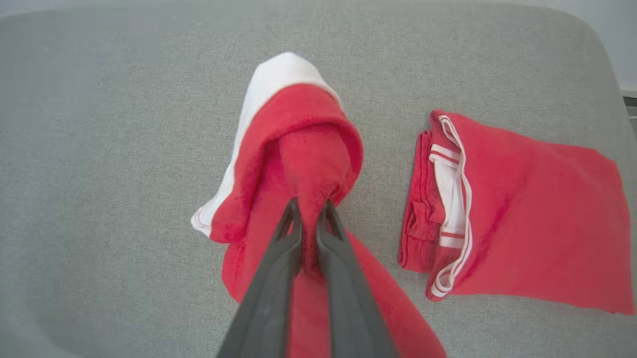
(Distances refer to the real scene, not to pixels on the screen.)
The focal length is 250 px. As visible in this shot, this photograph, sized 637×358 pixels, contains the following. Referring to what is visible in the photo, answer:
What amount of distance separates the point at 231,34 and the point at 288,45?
80 mm

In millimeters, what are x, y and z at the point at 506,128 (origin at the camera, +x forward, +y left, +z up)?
(254, -200, 53)

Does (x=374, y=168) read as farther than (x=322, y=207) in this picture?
Yes

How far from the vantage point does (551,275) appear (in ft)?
0.66

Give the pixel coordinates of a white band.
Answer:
(278, 75)

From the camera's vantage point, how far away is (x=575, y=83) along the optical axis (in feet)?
0.90

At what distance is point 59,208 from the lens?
26.2cm

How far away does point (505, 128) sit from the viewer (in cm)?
25.4

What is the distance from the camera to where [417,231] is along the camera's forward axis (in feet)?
0.70

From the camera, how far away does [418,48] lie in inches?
11.33

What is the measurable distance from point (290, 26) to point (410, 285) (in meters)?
0.33

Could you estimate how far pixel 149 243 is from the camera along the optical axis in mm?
247

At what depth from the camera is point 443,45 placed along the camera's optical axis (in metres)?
0.29

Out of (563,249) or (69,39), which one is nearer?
(563,249)

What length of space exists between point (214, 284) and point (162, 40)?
31.3 cm

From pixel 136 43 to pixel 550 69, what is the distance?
1.723 ft

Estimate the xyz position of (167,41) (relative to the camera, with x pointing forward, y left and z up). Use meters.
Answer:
(0.312, 0.196, 0.179)

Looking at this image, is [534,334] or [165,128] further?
[165,128]
